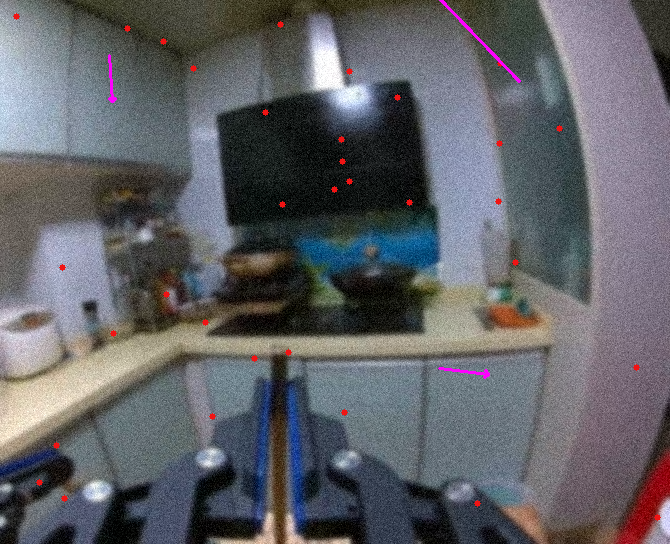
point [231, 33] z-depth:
1.45 m.
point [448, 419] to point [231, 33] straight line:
1.88 m.
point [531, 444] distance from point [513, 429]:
0.10 m.
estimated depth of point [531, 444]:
0.96 m.
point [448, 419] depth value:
1.00 m.
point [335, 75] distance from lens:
1.36 m.
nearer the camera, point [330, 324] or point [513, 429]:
Point [513, 429].
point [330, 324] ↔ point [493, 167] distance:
0.94 m.
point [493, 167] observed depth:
1.39 m.
